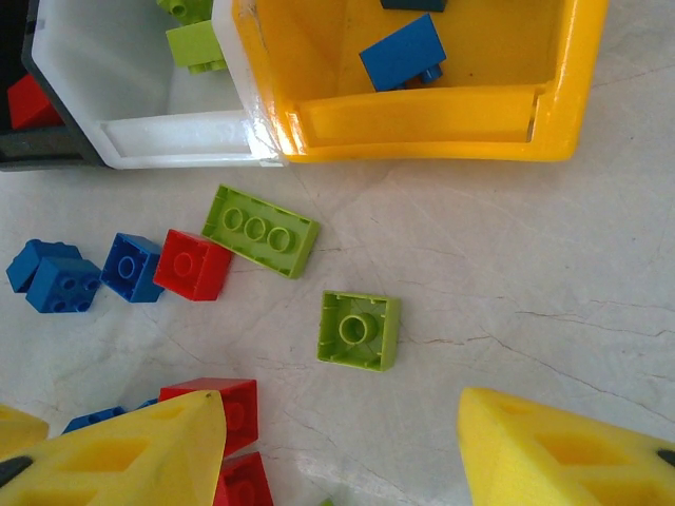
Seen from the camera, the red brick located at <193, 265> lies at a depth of 9 inches.
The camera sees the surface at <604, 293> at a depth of 6 inches.
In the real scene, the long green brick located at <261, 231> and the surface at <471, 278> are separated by 4 inches, point to point.
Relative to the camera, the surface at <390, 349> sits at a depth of 7 inches.
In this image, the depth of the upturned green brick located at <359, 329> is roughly 8 inches.
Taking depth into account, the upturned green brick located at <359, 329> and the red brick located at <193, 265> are 4 inches apart.
